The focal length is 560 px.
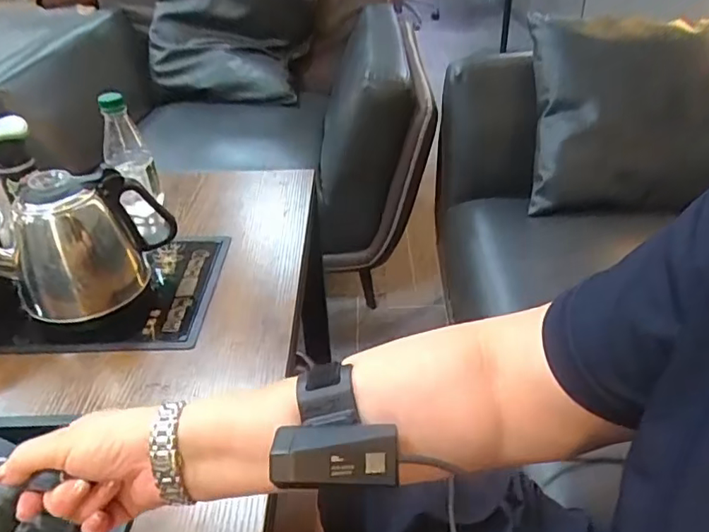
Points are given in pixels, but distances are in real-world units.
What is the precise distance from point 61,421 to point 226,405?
0.267 m

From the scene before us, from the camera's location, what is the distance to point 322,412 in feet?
1.129

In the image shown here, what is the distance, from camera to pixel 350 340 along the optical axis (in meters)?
1.357

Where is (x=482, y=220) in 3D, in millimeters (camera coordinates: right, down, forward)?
(252, -90, 1086)

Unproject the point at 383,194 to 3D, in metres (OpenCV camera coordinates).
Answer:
(0.075, -0.186, 1.450)

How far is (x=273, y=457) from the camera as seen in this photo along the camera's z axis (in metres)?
0.301

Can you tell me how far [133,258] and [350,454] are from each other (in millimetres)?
442

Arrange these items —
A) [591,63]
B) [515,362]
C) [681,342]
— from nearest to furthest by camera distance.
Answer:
[681,342]
[515,362]
[591,63]

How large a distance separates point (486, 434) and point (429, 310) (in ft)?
3.858

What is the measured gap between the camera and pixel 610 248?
1.009 meters

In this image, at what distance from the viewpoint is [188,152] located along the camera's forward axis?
1.409 m

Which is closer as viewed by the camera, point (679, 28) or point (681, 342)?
point (681, 342)

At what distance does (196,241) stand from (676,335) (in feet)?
2.080

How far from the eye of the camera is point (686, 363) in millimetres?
221

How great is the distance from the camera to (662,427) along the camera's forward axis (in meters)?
0.227

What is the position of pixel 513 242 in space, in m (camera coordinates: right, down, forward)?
(0.300, -0.044, 1.038)

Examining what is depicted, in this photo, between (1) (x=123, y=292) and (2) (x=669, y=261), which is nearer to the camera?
(2) (x=669, y=261)

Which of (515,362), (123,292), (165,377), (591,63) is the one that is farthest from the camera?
(591,63)

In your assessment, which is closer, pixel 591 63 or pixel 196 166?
pixel 591 63

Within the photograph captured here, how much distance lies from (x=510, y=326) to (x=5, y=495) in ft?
1.173

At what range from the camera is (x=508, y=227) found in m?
1.063

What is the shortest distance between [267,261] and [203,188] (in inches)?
5.92

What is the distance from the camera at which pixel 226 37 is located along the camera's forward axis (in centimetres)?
166.3
